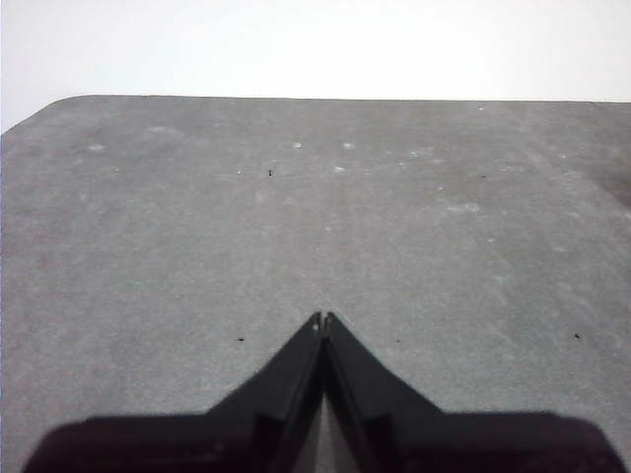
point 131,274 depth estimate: 0.33 metres
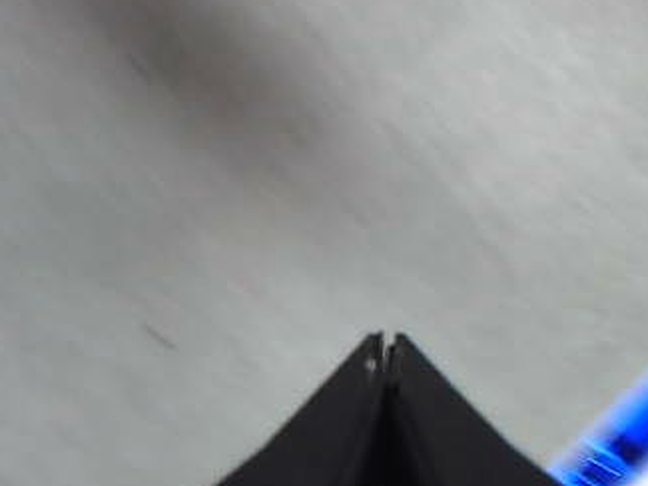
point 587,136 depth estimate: 0.40 metres
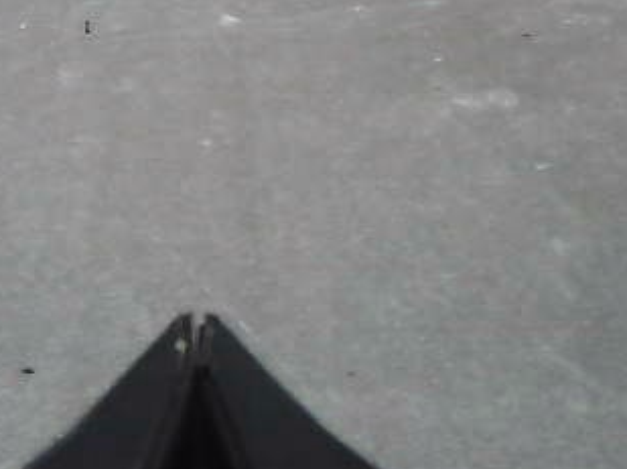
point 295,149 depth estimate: 0.39 metres
